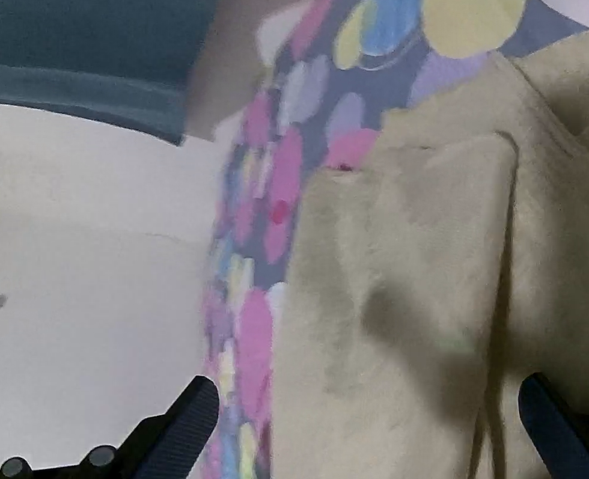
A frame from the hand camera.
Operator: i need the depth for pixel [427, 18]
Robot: Maybe 21.2 cm.
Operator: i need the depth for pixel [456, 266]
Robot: Maybe 12.1 cm.
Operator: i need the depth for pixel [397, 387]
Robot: Maybe 13.2 cm.
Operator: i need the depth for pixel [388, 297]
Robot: Maybe 15.4 cm.
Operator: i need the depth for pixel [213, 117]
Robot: Maybe 79.4 cm.
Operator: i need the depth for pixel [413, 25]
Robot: Maybe 22.9 cm.
